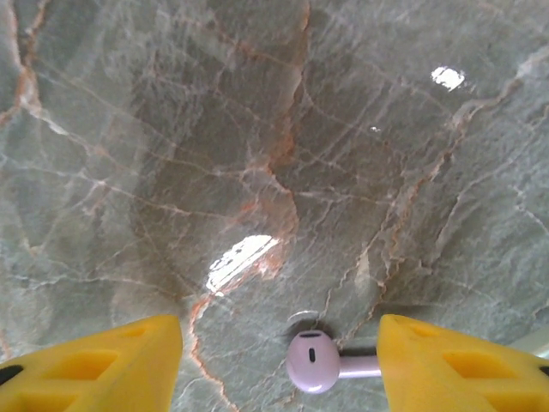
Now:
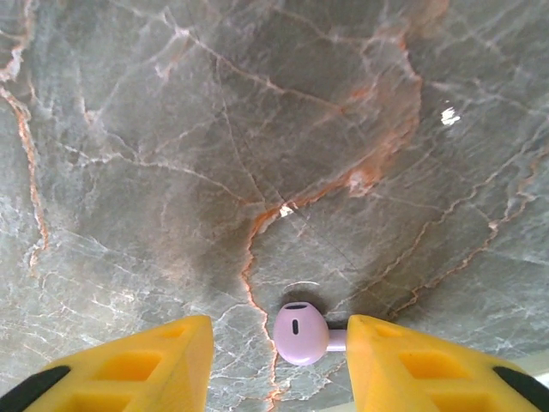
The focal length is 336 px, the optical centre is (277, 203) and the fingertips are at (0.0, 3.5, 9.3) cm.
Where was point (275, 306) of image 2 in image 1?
[227, 375]
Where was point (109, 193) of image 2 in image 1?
[61, 307]
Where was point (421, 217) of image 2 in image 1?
[324, 286]
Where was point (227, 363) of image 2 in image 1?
out of view
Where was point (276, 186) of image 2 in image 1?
[202, 281]
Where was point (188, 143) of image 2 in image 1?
[122, 259]
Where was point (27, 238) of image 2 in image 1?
out of view
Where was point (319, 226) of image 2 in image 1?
[245, 305]
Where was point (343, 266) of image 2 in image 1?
[274, 333]
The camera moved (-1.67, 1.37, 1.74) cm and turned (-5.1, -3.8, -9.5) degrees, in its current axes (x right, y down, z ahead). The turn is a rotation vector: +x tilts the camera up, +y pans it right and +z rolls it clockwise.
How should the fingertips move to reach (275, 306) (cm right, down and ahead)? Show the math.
Match in image 1: (227, 375)
Lens distortion: small
With the camera's turn undone = (227, 375) rotated by (5.1, 3.8, 9.5) degrees = (227, 329)
Parallax in x = 227 - 275 = -48 px
Pixels from centre = 227 - 277 = -50 px
Depth = (focal length × move right - pixels from centre × move ahead) / parallax = (336 × (-1.67) - (-50) × 1.74) / (-48) = (-561.12 - (-87)) / (-48) = -474.12 / (-48) = 9.9 cm
Right of the camera = (x - centre x) × depth / focal length = (275 - 277) × 9.9 / 336 = -0.1 cm
Down from the camera = (y - centre y) × depth / focal length = (306 - 203) × 9.9 / 336 = 3.0 cm
From the fingertips = (right, down, depth) - fingertips = (-0.1, 3.0, 9.9) - (0.0, 3.5, 9.3) = (-0.1, -0.5, 0.6) cm
Between the fingers? maybe
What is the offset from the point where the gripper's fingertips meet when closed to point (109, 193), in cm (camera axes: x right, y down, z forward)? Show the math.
Match in image 1: (61, 307)
Lens distortion: small
With the camera's turn undone = (61, 307) rotated by (5.1, 3.8, 9.5) degrees = (84, 239)
Parallax in y = 239 - 193 = 46 px
Pixels from centre = 239 - 203 = 36 px
Depth = (focal length × move down - pixels from centre × move ahead) / parallax = (336 × 1.37 - 36 × 1.74) / 46 = (460.32 - 62.64) / 46 = 397.68 / 46 = 8.6 cm
Right of the camera = (x - centre x) × depth / focal length = (109 - 277) × 8.6 / 336 = -4.3 cm
Down from the camera = (y - centre y) × depth / focal length = (193 - 203) × 8.6 / 336 = -0.3 cm
From the fingertips = (right, down, depth) - fingertips = (-4.3, -0.3, 8.6) - (0.0, 3.5, 9.3) = (-4.3, -3.8, -0.7) cm
Between the fingers? no
